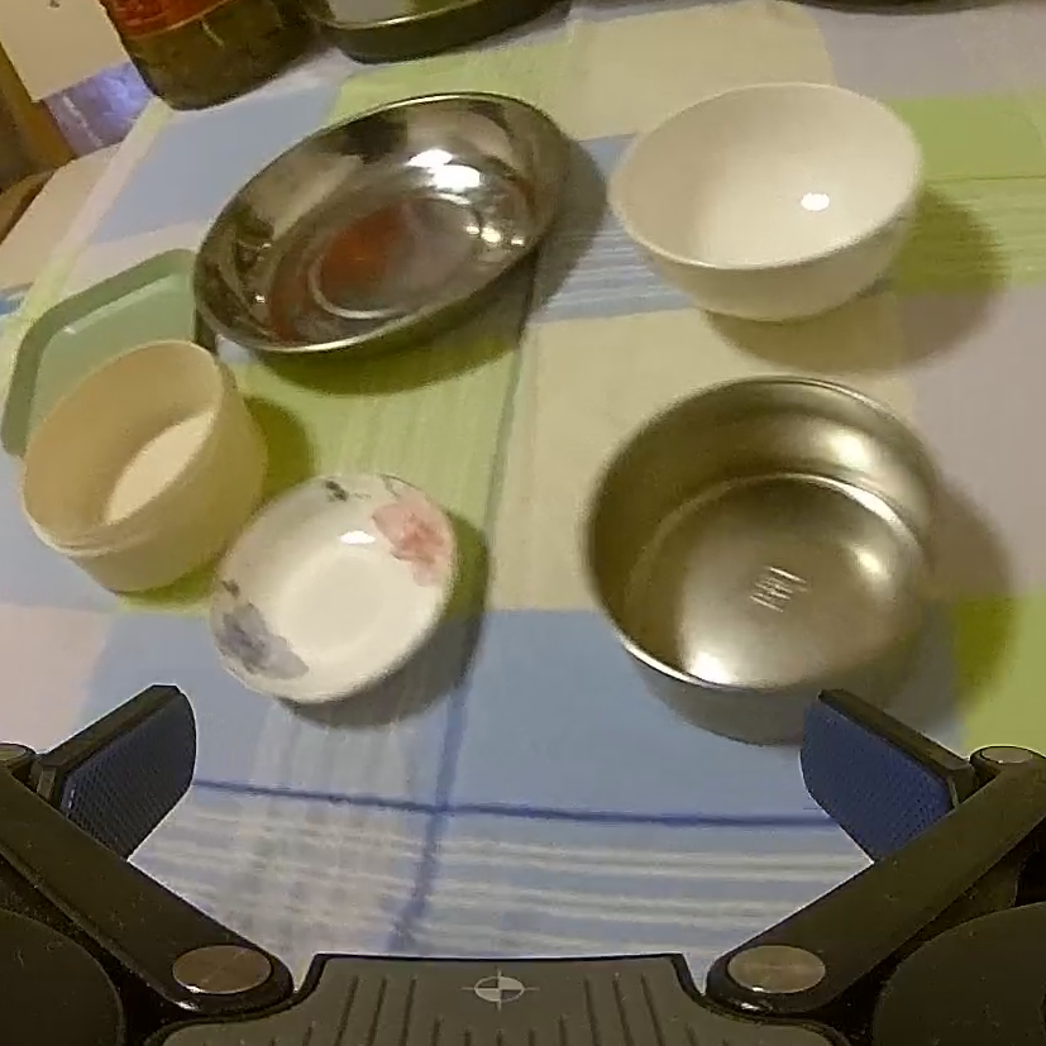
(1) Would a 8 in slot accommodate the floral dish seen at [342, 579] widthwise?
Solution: Yes.
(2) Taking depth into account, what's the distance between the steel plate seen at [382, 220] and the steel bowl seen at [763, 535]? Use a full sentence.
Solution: In the real scene, the steel plate seen at [382, 220] and the steel bowl seen at [763, 535] are separated by 11.8 in, point to point.
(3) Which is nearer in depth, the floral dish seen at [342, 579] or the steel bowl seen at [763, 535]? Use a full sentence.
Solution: The floral dish seen at [342, 579] and the steel bowl seen at [763, 535] differ in depth, and the closer of them is the steel bowl.
